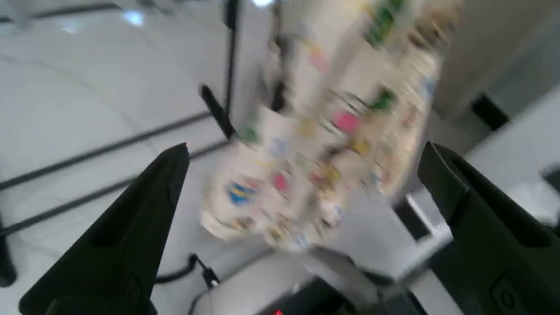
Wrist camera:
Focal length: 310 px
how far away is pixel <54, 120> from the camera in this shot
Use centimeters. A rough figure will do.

~100 cm

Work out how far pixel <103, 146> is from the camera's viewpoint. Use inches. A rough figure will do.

~39 in

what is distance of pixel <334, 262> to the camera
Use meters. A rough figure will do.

~0.69 m

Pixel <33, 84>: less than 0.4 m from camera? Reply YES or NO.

NO

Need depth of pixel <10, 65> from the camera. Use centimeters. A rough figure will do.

~107 cm

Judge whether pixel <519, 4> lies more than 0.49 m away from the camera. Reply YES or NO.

YES

